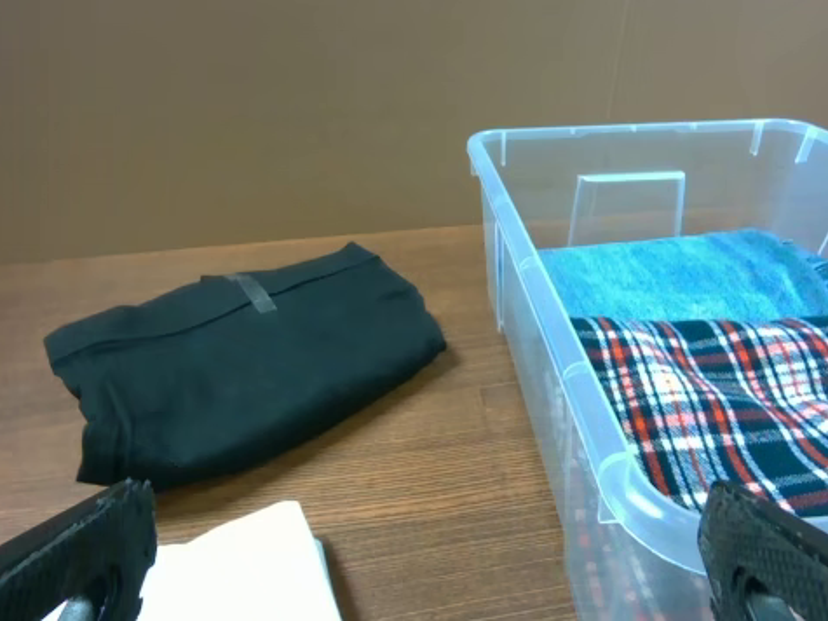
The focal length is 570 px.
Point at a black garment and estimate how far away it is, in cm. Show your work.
Pixel: (211, 377)
Edges: (88, 418), (422, 307)
Span in pixels = √((422 − 88)² + (418 − 307)²) = 352 px
Physical span ≈ 22.0 cm
Depth = focal length × physical span / span in pixels = 570 × 22.0 / 352 = 35.6 cm
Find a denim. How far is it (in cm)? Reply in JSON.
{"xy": [738, 274], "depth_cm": 37.8}
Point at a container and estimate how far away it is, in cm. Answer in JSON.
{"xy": [633, 182], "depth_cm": 46.8}
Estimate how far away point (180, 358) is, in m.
0.355
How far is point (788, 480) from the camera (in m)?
0.246
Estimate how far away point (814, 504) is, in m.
0.233
